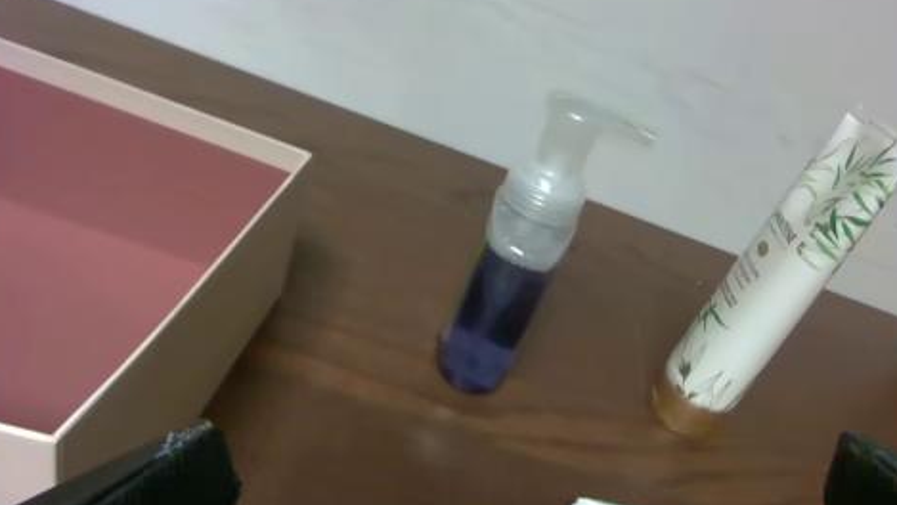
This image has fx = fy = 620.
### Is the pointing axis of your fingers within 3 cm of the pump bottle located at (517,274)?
No.

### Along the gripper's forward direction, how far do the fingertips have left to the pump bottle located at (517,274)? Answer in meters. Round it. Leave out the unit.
0.20

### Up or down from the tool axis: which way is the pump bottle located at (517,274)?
down

